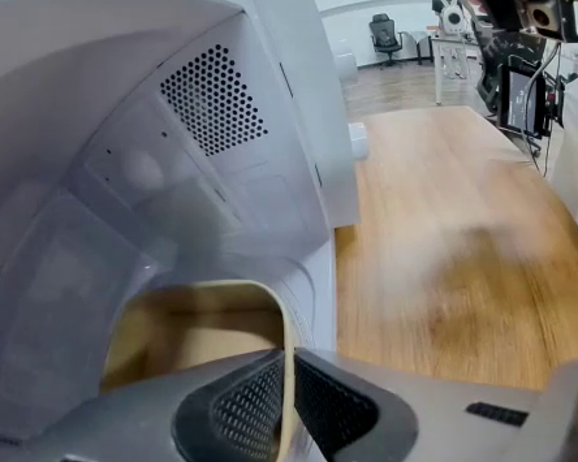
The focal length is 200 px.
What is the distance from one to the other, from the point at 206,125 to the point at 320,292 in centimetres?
14.8

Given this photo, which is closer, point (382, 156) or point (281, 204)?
point (281, 204)

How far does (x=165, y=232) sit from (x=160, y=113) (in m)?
0.137

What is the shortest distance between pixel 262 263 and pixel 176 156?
0.397 ft

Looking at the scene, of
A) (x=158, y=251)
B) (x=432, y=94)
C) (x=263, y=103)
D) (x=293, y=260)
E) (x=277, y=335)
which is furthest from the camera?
(x=432, y=94)

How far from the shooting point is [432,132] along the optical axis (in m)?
0.318

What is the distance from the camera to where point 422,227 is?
207 millimetres

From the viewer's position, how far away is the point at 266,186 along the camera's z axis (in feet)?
0.483

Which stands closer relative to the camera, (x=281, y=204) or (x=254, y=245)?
(x=281, y=204)

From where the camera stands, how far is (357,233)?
234mm

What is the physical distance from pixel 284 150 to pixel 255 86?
0.042 metres

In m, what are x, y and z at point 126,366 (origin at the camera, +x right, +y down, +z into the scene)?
(-0.150, 0.120, 0.123)

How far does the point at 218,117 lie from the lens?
0.360 feet

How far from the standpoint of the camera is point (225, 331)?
140 mm

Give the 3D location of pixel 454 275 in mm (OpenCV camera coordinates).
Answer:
(166, 40, 159)

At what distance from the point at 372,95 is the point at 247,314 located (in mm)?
3275

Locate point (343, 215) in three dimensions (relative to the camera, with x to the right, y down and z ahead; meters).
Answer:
(0.060, -0.018, 0.214)

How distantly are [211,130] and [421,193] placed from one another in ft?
0.846

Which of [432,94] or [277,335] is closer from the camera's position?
[277,335]

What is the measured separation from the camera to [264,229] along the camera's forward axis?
0.605ft

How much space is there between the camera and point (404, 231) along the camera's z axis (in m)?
0.213

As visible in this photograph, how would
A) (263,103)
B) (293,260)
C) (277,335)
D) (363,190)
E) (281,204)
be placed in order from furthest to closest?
(363,190) > (293,260) > (281,204) > (277,335) > (263,103)

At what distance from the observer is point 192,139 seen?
0.122 m
